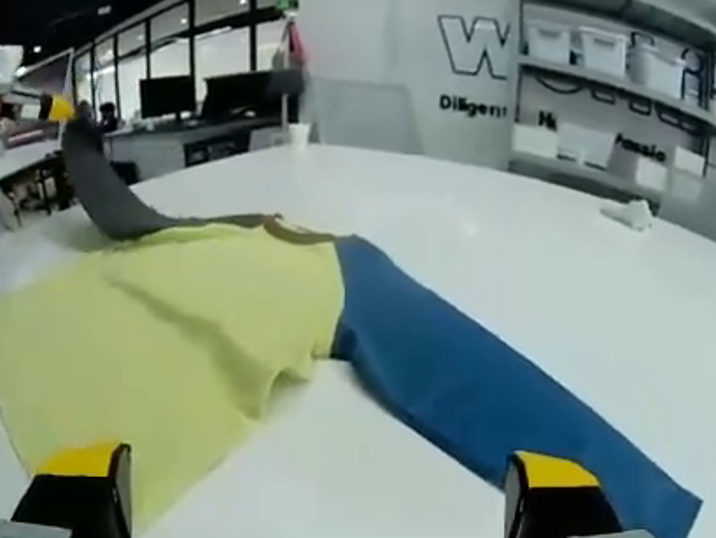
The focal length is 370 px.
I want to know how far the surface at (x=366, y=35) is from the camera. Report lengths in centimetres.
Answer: It's about 233.1 centimetres away.
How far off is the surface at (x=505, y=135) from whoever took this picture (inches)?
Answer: 94.0 inches, roughly.
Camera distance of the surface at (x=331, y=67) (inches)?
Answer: Estimated at 99.4 inches.
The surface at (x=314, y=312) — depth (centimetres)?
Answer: I'd say 31.7 centimetres.
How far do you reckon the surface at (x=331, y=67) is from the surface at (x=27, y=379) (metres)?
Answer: Looks like 2.836 metres.
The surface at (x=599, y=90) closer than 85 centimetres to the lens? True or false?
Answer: false
